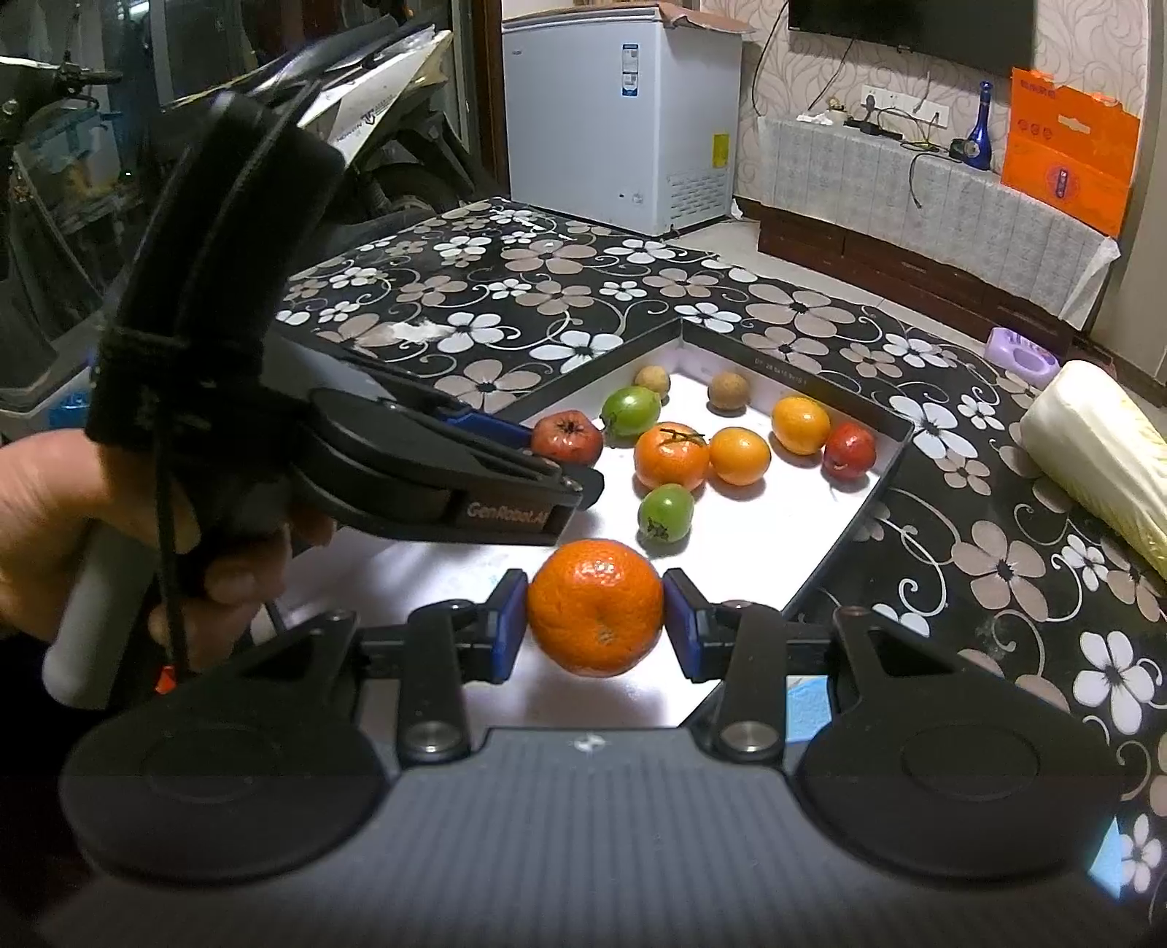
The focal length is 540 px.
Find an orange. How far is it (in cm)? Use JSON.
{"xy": [597, 597], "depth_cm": 13.2}
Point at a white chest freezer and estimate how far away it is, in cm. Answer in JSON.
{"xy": [621, 100], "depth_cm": 159.4}
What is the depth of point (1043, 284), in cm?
111.5
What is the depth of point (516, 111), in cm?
193.2
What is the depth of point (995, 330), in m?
1.249
